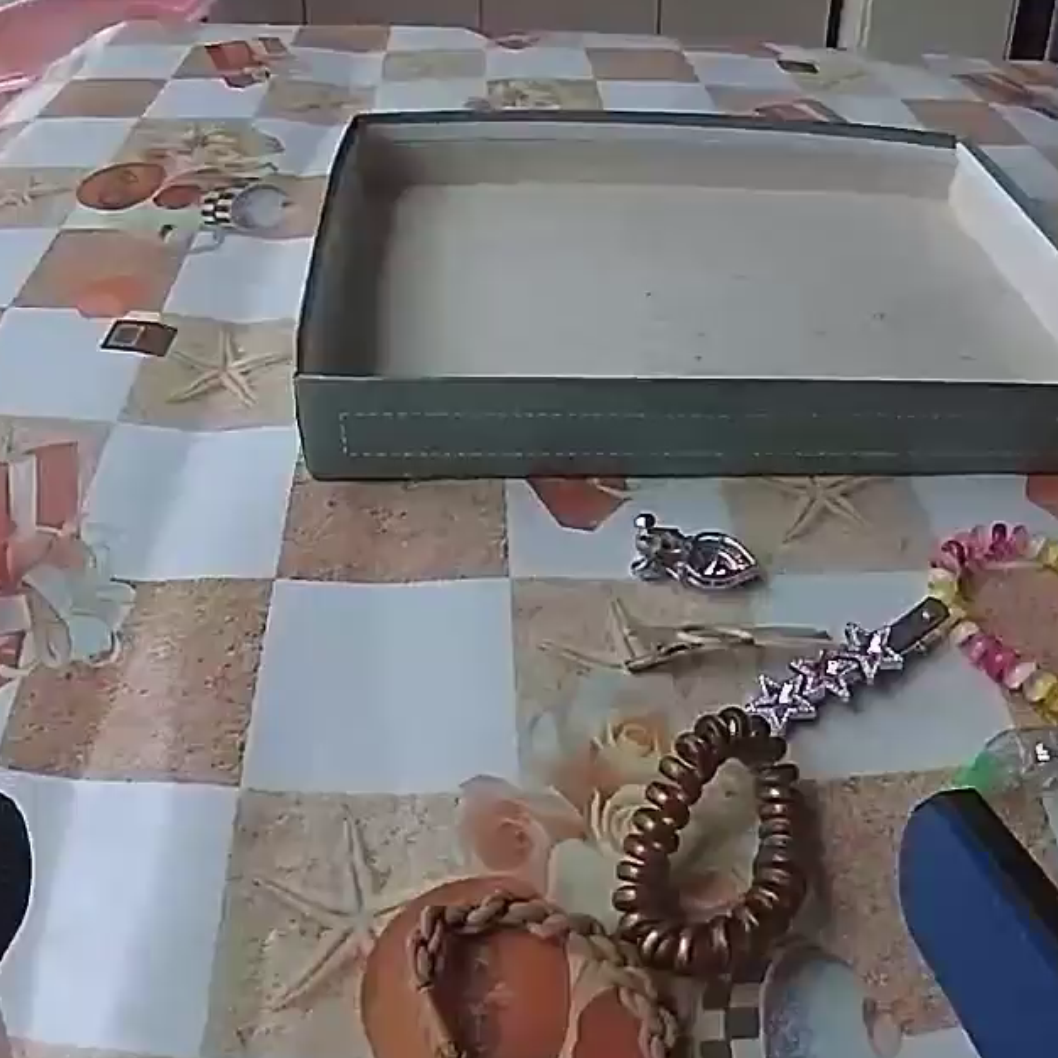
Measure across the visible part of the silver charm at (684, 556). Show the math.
Actual size: about 3.4 cm
Opposite edges: (636, 544), (759, 575)
Apparent size = sqrt((759 - 636)^2 + (575 - 544)^2) = 127 px
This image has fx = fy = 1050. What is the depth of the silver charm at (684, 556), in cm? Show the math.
Depth = focal length * actual size / apparent size = 1050 * 3.4 / 127 = 28.1 cm
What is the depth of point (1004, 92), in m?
0.573
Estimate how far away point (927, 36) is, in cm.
140.4
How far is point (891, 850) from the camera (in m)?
0.204
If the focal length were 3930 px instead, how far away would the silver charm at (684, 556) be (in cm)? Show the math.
Depth = focal length * actual size / apparent size = 3930 * 3.4 / 127 = 105.2 cm
